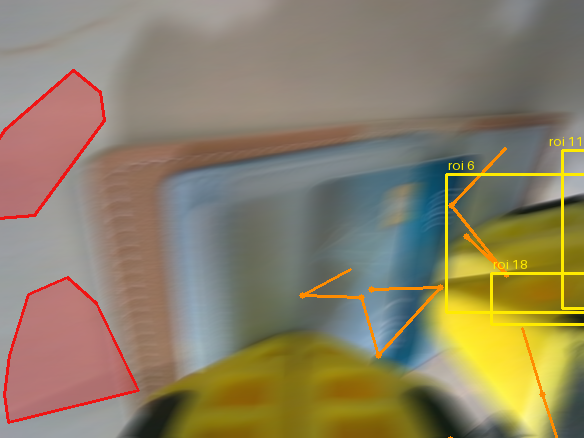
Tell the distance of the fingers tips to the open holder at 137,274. approx. 46mm
